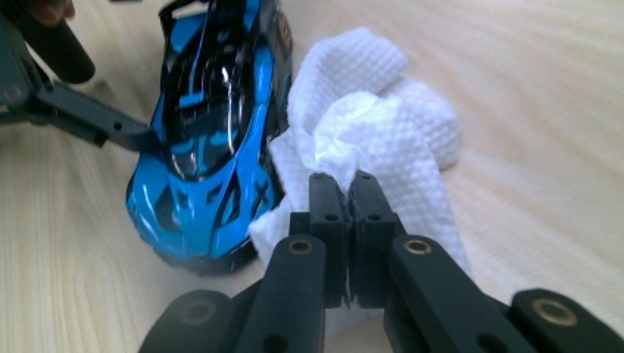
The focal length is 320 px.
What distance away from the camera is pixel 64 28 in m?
0.19

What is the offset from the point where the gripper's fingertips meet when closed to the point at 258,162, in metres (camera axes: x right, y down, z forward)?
(-0.029, -0.012, 0.011)

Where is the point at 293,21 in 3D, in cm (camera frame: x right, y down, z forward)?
(-1.1, -9.3, 19.2)

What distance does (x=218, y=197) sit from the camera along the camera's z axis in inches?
4.83

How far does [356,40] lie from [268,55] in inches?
2.13

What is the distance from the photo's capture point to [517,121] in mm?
121

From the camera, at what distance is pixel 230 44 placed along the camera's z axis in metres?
0.15

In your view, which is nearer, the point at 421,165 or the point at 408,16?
the point at 421,165

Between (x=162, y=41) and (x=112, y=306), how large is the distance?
0.18 meters

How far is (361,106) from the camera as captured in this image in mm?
96

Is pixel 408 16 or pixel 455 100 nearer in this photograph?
pixel 455 100

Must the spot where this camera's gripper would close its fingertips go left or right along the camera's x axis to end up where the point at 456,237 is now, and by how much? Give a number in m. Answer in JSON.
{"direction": "right", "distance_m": 0.031}

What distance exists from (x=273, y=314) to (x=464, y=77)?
0.13 m

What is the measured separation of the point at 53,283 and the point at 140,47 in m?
0.17

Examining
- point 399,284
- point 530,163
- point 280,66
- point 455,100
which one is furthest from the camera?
point 280,66

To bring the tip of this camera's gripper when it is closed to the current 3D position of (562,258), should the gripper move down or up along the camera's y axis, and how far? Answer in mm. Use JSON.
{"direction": "down", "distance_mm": 19}

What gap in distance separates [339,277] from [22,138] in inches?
10.77

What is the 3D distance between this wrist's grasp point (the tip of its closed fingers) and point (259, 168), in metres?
0.03

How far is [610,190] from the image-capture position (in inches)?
3.97

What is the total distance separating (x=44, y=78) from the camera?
4.83 inches

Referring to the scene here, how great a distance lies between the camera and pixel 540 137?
0.12 meters

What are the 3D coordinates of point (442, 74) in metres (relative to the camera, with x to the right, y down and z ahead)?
(0.058, -0.045, 0.141)

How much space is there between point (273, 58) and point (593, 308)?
14.6 cm

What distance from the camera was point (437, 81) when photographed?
0.14 metres

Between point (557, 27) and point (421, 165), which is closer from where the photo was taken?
point (421, 165)

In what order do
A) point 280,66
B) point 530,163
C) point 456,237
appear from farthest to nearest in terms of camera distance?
point 280,66 > point 530,163 > point 456,237

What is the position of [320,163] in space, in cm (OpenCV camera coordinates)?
(0.2, -0.3, 8.9)
